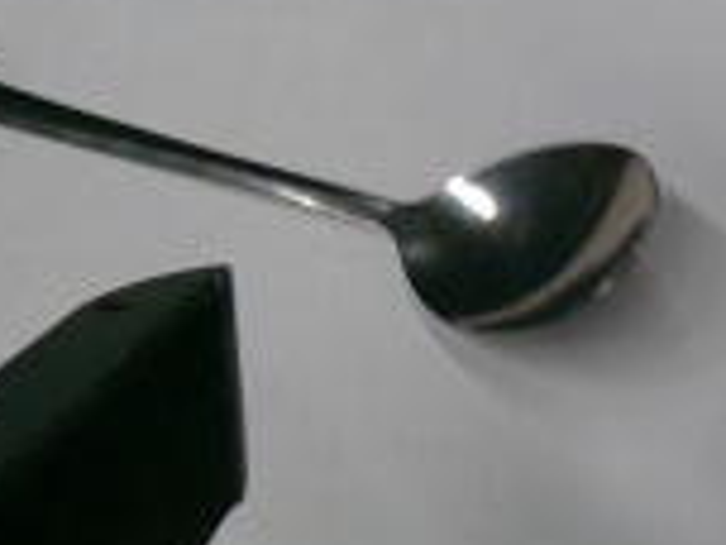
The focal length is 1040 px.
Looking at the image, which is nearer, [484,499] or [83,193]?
[484,499]

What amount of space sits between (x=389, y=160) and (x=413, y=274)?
0.097ft

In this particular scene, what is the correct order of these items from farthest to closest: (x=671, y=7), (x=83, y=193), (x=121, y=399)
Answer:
(x=83, y=193), (x=671, y=7), (x=121, y=399)

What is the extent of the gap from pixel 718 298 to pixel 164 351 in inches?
4.00

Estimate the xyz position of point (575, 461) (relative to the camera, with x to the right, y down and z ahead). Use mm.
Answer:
(31, 27, 149)

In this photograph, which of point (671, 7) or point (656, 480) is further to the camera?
point (671, 7)

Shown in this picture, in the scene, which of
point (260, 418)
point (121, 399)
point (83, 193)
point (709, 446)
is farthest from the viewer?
point (83, 193)

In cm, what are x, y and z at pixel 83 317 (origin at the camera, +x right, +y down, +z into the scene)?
(-2.0, 0.3, 8.4)

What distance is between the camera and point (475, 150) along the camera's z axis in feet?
0.613

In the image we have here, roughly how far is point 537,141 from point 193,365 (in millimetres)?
114

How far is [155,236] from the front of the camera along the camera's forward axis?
201 mm

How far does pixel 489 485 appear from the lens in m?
0.152

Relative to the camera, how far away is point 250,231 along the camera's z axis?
19.4 centimetres

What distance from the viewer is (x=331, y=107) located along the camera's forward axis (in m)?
0.205

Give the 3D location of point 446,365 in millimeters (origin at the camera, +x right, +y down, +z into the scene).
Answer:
(14, 15, 165)

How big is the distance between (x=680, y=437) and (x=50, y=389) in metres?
0.098

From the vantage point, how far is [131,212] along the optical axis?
0.206m

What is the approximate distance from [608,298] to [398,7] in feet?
0.281

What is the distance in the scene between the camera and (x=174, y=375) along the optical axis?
0.081m

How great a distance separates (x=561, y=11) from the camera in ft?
0.658

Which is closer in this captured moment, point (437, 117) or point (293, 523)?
point (293, 523)

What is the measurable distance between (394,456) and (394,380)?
0.013m

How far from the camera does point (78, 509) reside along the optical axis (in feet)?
0.232
